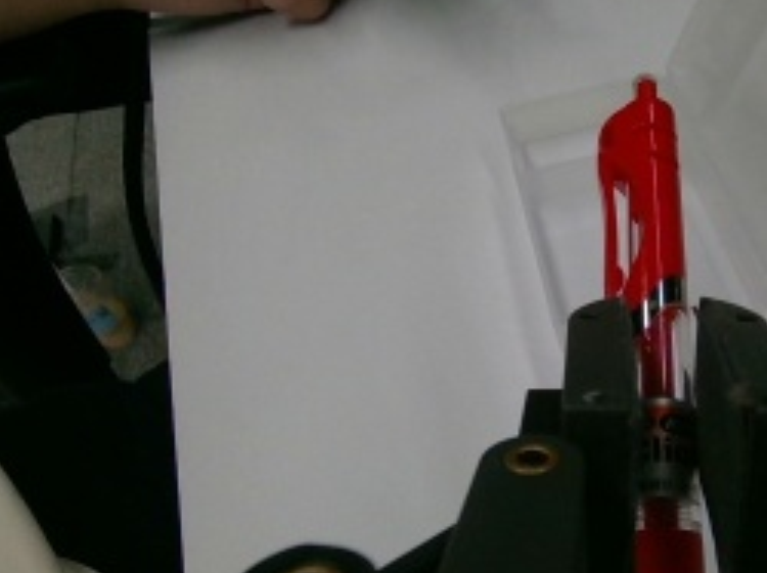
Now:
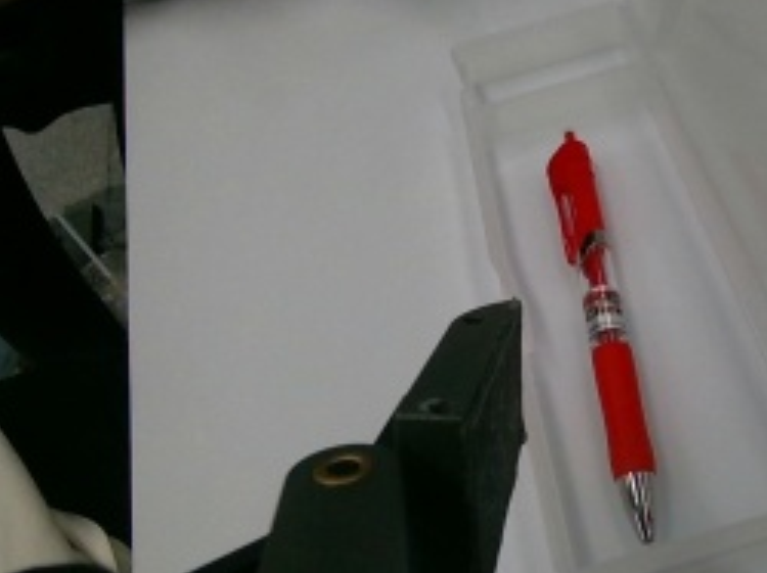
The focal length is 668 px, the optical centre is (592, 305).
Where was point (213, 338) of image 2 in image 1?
[261, 389]
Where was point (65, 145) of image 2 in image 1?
[26, 152]
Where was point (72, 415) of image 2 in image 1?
[76, 452]
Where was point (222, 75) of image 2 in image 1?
[257, 116]
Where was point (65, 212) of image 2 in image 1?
hidden
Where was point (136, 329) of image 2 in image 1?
[179, 376]
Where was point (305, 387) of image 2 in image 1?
[361, 444]
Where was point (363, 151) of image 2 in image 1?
[408, 204]
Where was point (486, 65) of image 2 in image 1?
[530, 126]
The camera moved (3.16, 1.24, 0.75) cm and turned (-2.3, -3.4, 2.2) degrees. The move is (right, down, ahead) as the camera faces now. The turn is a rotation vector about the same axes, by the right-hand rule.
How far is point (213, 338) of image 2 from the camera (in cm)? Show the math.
Match in image 1: (261, 389)
Lens distortion: small
Corrected for the turn = (261, 389) rotated by (2.3, 3.4, -2.2) degrees = (313, 371)
Disparity in x = 313 - 213 = 100 px
Pixels from centre = 313 - 592 = -279 px
Depth = (focal length * move right - pixels from centre * move ahead) / disparity = (668 * 3.16 - (-279) * 0.75) / 100 = (2110.88 - (-209.25)) / 100 = 2320.13 / 100 = 23.2 cm
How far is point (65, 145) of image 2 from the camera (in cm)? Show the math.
Match in image 1: (26, 152)
Lens distortion: small
Corrected for the turn = (26, 152) rotated by (2.3, 3.4, -2.2) degrees = (81, 152)
Disparity in x = 81 - 65 = 16 px
Pixels from centre = 81 - 592 = -511 px
Depth = (focal length * move right - pixels from centre * move ahead) / disparity = (668 * 3.16 - (-511) * 0.75) / 16 = (2110.88 - (-383.25)) / 16 = 2494.13 / 16 = 155.9 cm
